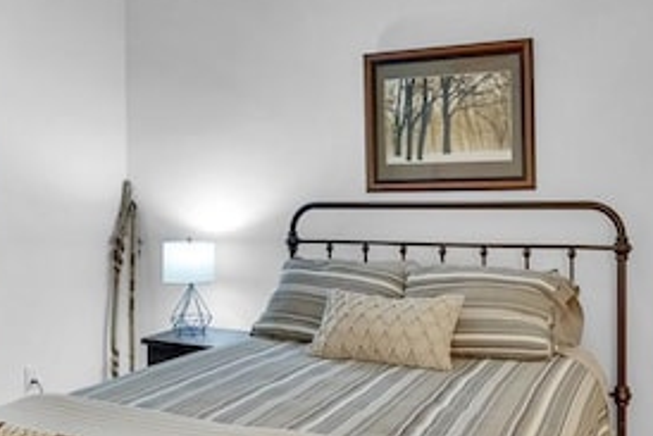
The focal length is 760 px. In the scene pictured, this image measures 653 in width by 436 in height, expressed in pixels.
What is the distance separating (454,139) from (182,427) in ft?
6.52

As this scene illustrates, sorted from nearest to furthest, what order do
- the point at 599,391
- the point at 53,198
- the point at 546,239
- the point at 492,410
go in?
the point at 492,410 < the point at 599,391 < the point at 546,239 < the point at 53,198

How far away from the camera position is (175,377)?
2674mm

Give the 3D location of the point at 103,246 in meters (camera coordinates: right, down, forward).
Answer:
(-1.21, 0.15, 4.33)

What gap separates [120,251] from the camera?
4339 millimetres

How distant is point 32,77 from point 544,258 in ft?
8.65

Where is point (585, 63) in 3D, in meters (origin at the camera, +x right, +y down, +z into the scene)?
(1.12, -0.67, 3.19)

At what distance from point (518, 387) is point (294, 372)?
2.54ft

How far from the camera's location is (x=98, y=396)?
98.2 inches

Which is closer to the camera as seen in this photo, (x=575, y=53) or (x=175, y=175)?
(x=575, y=53)

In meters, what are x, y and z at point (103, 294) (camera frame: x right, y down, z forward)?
(-1.21, 0.41, 4.34)

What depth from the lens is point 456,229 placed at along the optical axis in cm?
352

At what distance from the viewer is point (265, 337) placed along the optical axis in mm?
3320

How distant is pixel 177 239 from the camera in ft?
14.1

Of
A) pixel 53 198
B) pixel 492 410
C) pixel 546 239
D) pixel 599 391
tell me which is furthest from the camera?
pixel 53 198

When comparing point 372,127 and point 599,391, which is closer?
point 599,391

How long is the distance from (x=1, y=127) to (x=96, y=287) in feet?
3.34

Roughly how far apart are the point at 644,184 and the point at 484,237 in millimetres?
739

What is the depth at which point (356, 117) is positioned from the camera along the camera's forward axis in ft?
12.3

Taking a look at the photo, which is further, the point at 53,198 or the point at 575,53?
the point at 53,198

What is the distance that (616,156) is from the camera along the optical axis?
10.3 feet

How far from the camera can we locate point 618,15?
311 centimetres

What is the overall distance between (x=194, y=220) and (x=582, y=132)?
2128 millimetres
